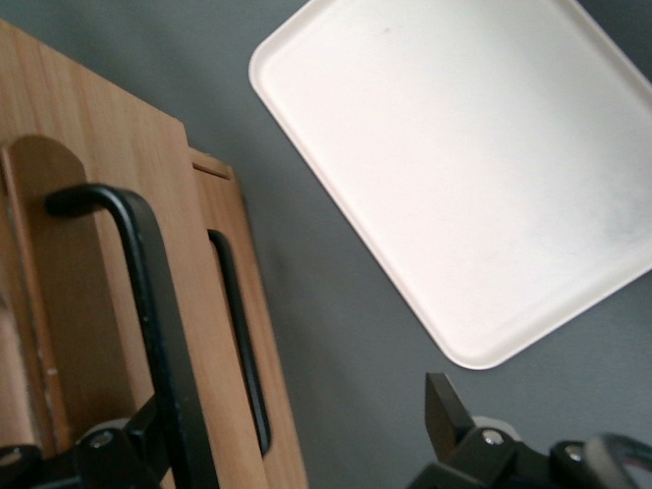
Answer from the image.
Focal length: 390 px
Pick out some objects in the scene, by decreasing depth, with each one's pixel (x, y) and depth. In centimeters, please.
1. white tray: [493, 157], 35.9 cm
2. wooden cabinet: [72, 357], 13.3 cm

